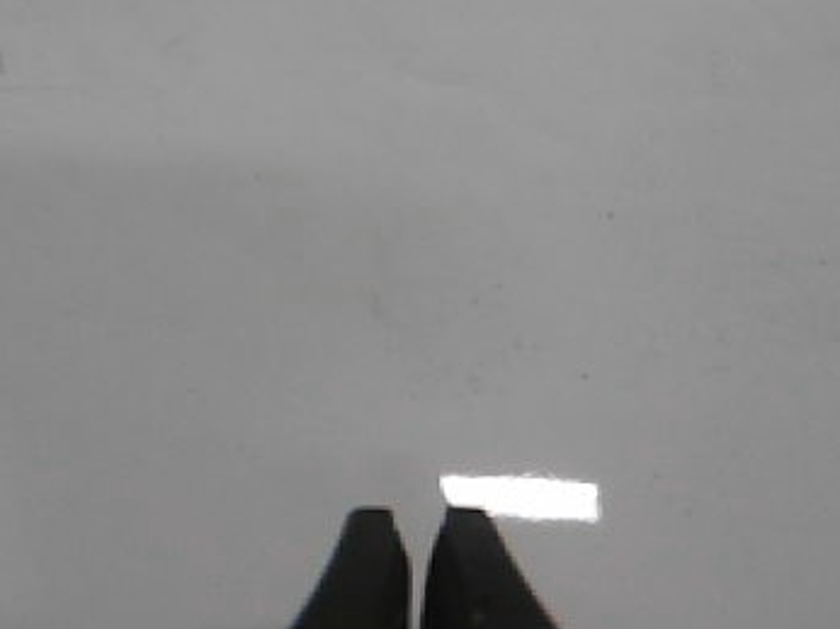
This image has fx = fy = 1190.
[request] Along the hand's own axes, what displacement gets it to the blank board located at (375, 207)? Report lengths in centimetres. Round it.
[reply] left 1 cm / up 2 cm / forward 5 cm
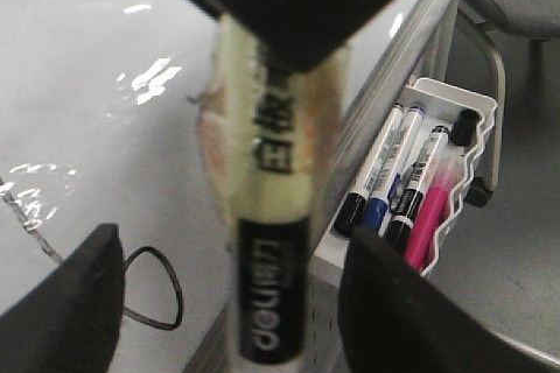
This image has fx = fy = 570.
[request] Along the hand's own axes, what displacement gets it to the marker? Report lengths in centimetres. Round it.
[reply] right 1 cm / up 2 cm / back 2 cm
